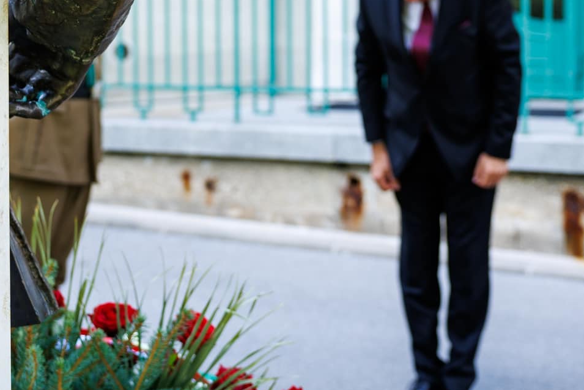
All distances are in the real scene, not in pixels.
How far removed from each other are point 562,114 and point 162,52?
10.1 feet

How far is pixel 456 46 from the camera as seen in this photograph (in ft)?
14.7

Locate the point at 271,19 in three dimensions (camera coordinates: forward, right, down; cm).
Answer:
(867, -15, -128)

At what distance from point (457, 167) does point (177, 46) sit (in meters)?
5.04

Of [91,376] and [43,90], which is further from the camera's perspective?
[91,376]

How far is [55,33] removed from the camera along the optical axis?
1.77m

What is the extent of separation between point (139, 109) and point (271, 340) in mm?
3452

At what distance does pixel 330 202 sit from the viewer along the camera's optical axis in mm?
7264

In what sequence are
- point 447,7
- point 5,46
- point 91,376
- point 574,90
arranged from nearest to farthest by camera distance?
1. point 5,46
2. point 91,376
3. point 447,7
4. point 574,90

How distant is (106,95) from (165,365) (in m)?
6.49

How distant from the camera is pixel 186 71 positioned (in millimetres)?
7681

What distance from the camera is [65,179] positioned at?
436cm

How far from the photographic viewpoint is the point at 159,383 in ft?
8.79

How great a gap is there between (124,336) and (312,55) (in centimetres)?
616

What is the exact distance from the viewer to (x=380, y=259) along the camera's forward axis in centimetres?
681

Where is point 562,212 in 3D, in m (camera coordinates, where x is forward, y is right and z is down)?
(6.78, 1.48, 0.09)

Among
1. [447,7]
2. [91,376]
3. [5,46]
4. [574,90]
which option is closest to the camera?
[5,46]

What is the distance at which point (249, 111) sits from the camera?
850 cm

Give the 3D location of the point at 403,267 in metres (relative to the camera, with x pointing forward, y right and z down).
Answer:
(4.71, 0.43, 0.28)

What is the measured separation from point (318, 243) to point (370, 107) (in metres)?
2.35

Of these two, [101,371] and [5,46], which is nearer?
[5,46]

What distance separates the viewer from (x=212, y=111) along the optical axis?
8484 mm
